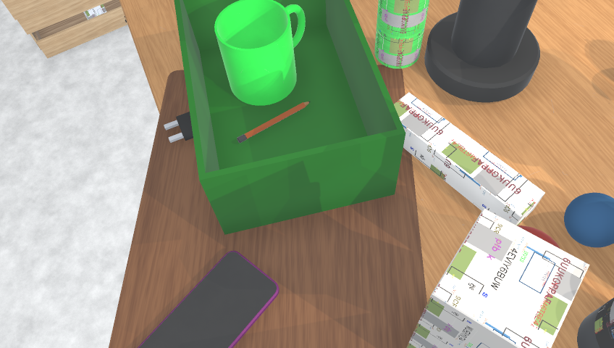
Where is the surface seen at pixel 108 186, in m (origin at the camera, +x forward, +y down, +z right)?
(1.707, 0.043, -0.673)

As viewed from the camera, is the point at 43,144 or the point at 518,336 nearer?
the point at 518,336

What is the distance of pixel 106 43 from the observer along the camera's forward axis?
2075mm

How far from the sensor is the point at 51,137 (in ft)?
6.014

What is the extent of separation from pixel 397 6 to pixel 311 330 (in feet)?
1.239

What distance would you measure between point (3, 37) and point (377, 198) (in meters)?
2.150

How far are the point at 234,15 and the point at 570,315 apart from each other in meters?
0.508

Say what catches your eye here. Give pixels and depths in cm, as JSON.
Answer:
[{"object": "pencil", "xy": [272, 122], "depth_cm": 63.8}, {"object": "mug", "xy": [263, 64], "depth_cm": 60.0}, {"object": "box", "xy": [465, 163], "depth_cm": 55.3}, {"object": "ball", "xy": [591, 220], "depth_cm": 50.0}]

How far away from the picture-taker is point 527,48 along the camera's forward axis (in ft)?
2.112

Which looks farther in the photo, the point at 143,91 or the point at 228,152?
the point at 143,91

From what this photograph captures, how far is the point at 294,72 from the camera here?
0.659 meters

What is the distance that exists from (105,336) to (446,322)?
1344 millimetres

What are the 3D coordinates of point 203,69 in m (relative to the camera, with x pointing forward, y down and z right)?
(0.702, -0.146, -0.145)

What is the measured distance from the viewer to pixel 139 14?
775mm

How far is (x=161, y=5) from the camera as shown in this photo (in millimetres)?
783

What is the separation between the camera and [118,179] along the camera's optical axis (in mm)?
1720

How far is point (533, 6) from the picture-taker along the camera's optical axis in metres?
0.568
